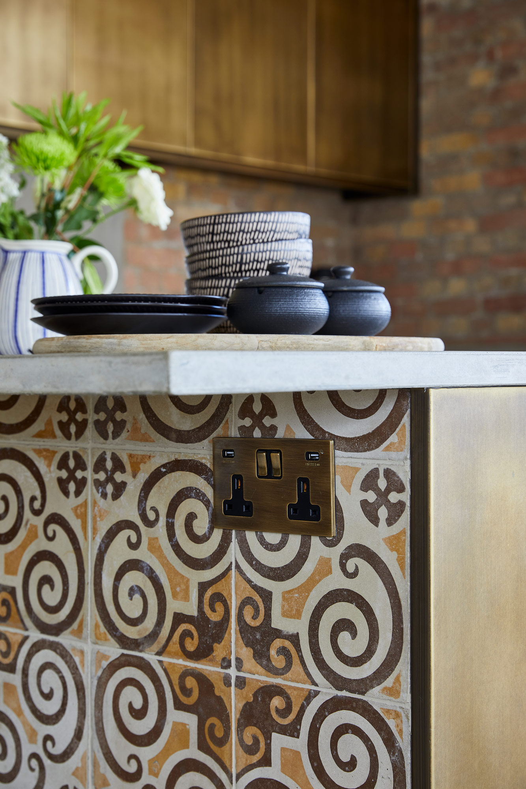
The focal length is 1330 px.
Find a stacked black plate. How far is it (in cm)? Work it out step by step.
Position in the image: (130, 314)
Opposite edges: (32, 318), (226, 312)
Apparent size = sqrt((226 - 32)^2 + (318 - 312)^2) = 194 px
Real size: about 20.8 cm
Distance from the camera = focal length * real size / apparent size = 1330 * 20.8 / 194 = 142.6 cm
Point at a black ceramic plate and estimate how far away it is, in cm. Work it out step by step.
Position in the image: (131, 298)
Opposite edges: (32, 301), (226, 300)
Apparent size = sqrt((226 - 32)^2 + (301 - 300)^2) = 194 px
Real size: about 20.6 cm
Distance from the camera = focal length * real size / apparent size = 1330 * 20.6 / 194 = 141.2 cm
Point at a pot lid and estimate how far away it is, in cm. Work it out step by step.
Position in the image: (279, 279)
Opposite edges: (239, 280), (322, 282)
Apparent size = sqrt((322 - 239)^2 + (282 - 280)^2) = 83 px
Real size: about 9.0 cm
Distance from the camera = focal length * real size / apparent size = 1330 * 9.0 / 83 = 144.2 cm
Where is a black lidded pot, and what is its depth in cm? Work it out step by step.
Position in the image: (278, 303)
Opposite edges: (227, 305), (327, 303)
Apparent size = sqrt((327 - 227)^2 + (305 - 303)^2) = 100 px
Real size: about 10.8 cm
Distance from the camera = focal length * real size / apparent size = 1330 * 10.8 / 100 = 143.6 cm
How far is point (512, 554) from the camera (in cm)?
152.9
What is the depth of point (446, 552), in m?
1.411
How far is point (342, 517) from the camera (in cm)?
144.1
